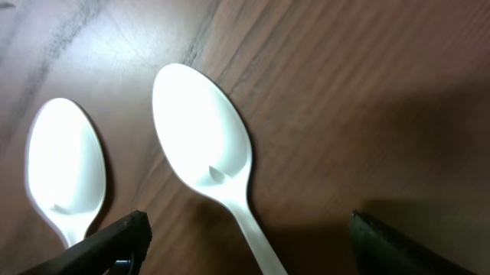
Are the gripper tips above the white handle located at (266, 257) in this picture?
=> Yes.
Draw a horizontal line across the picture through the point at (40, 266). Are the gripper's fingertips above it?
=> Yes.
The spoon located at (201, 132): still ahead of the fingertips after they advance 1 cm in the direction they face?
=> Yes
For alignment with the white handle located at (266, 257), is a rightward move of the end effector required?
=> Yes
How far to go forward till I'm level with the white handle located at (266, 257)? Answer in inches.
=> That'd be 0.5 in.
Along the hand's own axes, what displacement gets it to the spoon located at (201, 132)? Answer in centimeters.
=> Move 1.9 cm left, 2.6 cm up and 3.0 cm forward.
